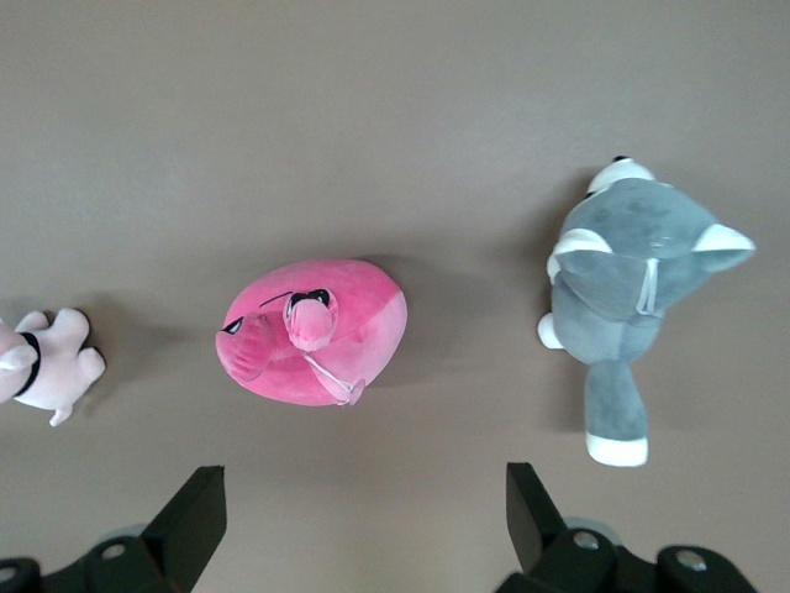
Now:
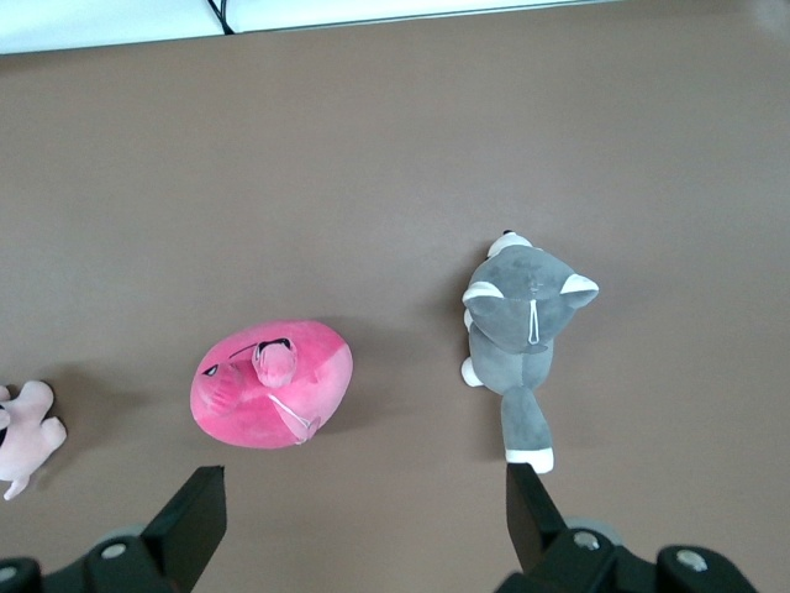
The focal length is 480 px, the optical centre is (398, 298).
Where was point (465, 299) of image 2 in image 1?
[559, 252]
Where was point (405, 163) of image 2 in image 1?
[487, 59]
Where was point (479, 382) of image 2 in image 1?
[559, 345]
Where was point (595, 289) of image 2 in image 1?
[747, 248]
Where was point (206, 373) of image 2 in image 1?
[228, 330]
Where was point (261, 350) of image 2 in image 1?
[293, 305]
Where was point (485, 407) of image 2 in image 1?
[563, 372]
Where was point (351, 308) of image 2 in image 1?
[408, 245]
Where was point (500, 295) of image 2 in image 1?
[607, 250]
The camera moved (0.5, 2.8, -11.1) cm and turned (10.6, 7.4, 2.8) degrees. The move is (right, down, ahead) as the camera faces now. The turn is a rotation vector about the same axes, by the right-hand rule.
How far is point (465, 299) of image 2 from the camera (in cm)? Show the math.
Match in image 1: (559, 252)
Lens distortion: small
Without the rotation = (559, 252) rotated by (-10.6, -7.4, -2.8) degrees = (492, 335)
Shift in y = 335 − 299 = 36 px
Pixels from centre = 335 − 298 = 37 px
Depth = (focal length × move down − pixels from centre × move ahead) / shift = (480 × 2.8 − 37 × (-11.1)) / 36 = (1344 − (-410.7)) / 36 = 1754.7 / 36 = 48.7 cm
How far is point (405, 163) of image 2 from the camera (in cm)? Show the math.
Match in image 1: (487, 59)
Lens distortion: small
Without the rotation = (487, 59) rotated by (-10.6, -7.4, -2.8) degrees = (411, 162)
Shift in x = 411 − 405 = 6 px, too small to triangulate
Estimated depth ≈ 62.8 cm
